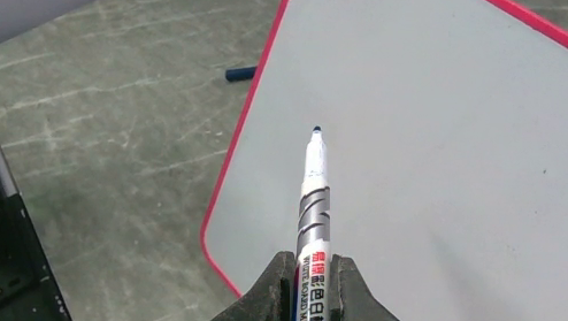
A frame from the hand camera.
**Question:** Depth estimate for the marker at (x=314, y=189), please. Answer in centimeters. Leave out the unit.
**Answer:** 16.1

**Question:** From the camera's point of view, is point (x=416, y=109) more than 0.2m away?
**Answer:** Yep.

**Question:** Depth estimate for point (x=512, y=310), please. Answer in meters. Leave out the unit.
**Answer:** 0.267

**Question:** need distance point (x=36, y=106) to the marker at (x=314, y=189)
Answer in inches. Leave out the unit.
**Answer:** 22.4

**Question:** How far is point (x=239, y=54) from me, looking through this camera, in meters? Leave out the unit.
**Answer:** 0.637

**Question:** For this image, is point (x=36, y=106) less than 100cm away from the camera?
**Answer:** Yep.

